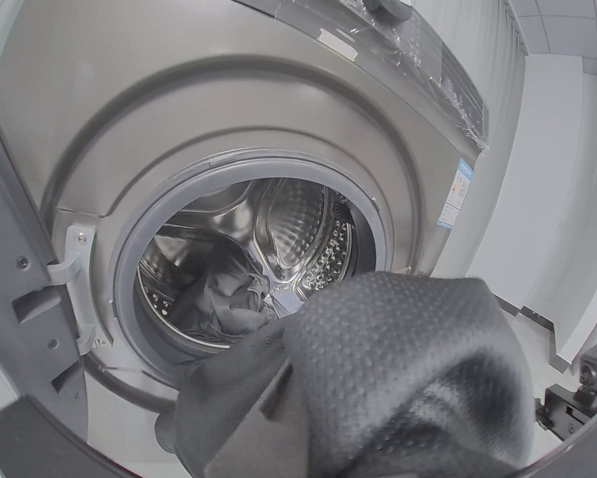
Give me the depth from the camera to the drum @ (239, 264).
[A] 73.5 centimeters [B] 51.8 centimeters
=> B
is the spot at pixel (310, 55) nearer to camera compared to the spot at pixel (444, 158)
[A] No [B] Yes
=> B
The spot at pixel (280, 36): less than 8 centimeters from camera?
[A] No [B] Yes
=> A
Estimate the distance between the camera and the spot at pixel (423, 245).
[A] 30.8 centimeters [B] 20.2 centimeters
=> A
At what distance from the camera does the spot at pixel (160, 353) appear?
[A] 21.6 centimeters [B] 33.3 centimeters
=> A
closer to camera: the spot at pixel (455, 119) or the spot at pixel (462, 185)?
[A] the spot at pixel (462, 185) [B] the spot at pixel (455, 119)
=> B
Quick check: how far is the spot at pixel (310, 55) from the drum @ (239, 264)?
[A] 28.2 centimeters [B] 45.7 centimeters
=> B
